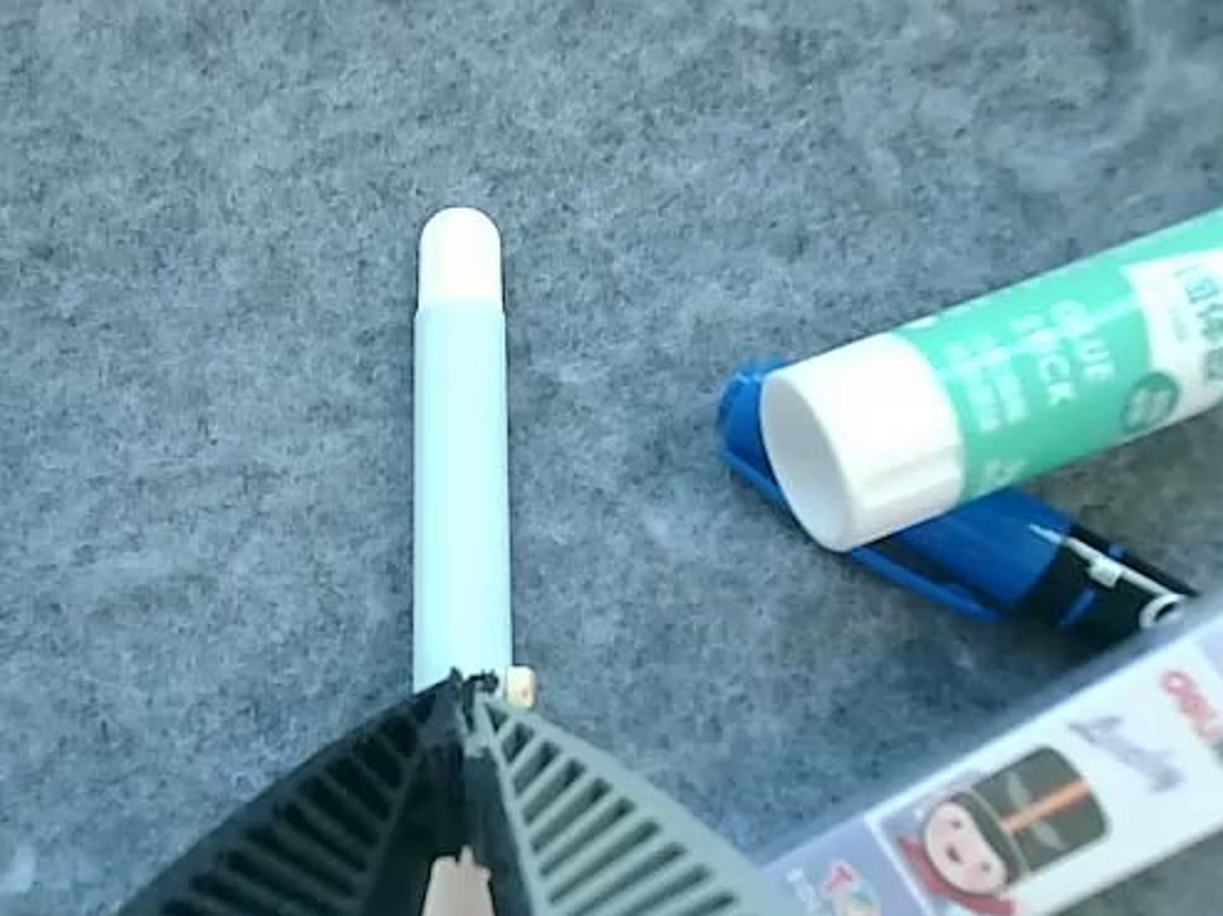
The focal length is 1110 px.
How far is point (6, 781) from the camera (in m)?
0.154
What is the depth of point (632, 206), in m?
0.151
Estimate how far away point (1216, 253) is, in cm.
10.9
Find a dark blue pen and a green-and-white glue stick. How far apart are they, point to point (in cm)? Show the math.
Dark blue pen: at (1003, 555), depth ≈ 12.1 cm
Green-and-white glue stick: at (899, 427), depth ≈ 10.6 cm
Gap across the image ≈ 2.1 cm
Depth gap = 12.1 - 10.6 = 1.5 cm
Straight-line distance = sqrt(gap across the image^2 + depth gap^2) = sqrt(2.1^2 + 1.5^2) = 2.6 cm
